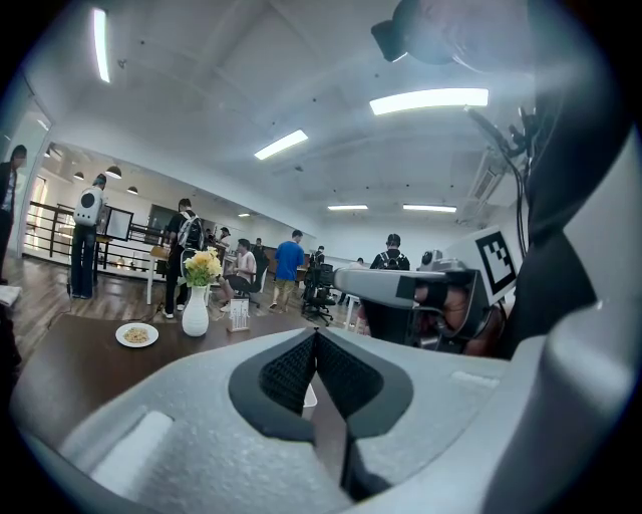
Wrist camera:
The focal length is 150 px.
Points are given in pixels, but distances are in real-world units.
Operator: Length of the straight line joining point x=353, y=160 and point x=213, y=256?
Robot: Around 327.7 cm
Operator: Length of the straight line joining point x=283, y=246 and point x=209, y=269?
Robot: Around 231.4 cm
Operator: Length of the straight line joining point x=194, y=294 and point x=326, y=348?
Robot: Around 59.6 cm
